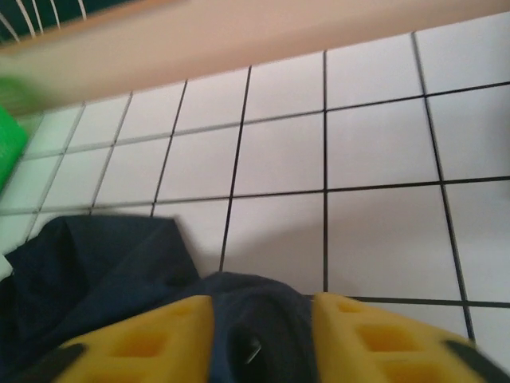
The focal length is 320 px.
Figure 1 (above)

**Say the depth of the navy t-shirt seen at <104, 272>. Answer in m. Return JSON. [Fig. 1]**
{"answer_m": 0.339}

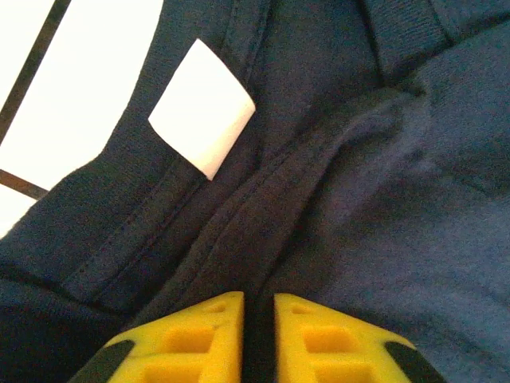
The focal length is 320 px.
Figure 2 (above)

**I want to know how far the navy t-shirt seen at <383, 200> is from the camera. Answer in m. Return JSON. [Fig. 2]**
{"answer_m": 0.098}

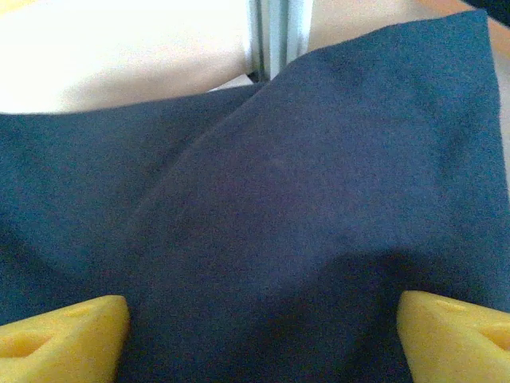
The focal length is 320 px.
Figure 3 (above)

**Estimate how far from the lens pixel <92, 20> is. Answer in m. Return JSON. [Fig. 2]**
{"answer_m": 0.090}

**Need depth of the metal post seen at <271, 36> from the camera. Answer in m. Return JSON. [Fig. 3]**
{"answer_m": 0.255}

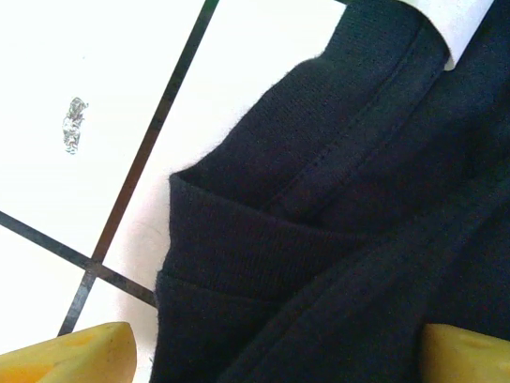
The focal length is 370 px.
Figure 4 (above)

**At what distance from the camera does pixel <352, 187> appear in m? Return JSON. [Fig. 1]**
{"answer_m": 0.296}

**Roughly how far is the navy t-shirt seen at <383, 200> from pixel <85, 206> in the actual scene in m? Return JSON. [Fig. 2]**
{"answer_m": 0.089}

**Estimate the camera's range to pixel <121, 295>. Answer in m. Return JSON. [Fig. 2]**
{"answer_m": 0.092}

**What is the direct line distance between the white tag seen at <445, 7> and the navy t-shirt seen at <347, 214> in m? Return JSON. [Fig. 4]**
{"answer_m": 0.055}

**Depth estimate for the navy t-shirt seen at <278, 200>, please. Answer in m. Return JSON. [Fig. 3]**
{"answer_m": 0.103}

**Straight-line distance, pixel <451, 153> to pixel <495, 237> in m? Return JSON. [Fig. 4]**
{"answer_m": 0.024}

